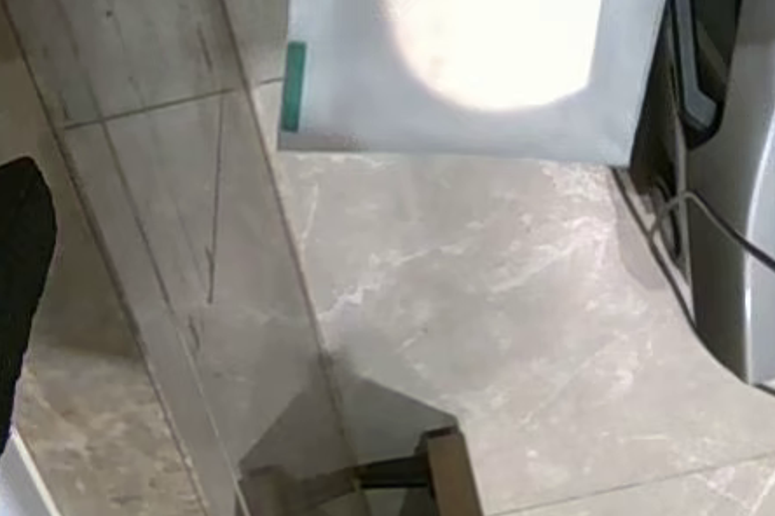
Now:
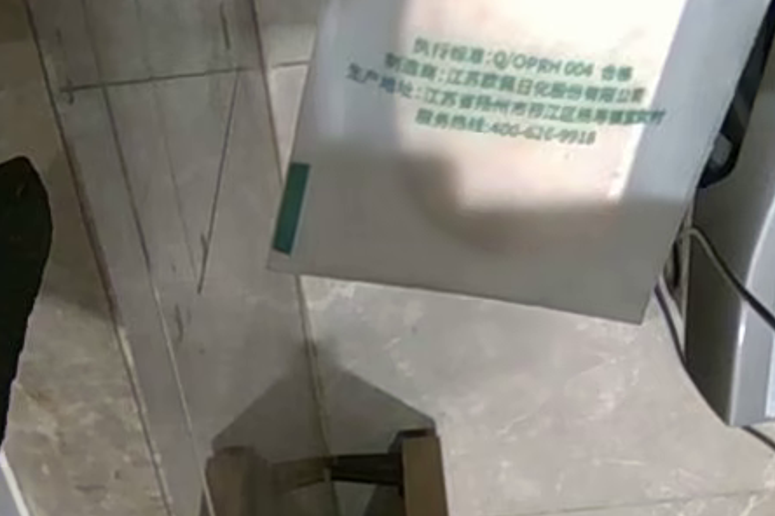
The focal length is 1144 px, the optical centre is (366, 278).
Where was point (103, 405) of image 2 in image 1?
[130, 413]
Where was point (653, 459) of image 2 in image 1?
[677, 431]
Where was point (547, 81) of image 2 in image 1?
out of view
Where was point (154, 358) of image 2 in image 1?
[177, 378]
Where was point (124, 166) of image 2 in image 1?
[124, 180]
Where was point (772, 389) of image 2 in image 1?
out of view
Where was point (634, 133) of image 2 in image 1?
out of view
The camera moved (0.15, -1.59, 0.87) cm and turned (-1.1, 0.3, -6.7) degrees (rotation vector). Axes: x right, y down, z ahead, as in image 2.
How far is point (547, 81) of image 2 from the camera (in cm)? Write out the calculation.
Match in image 1: out of view, so can't triangulate
Depth ≈ 9.8 cm
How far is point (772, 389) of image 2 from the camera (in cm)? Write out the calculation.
Match in image 1: out of view, so can't triangulate
Depth ≈ 86.0 cm
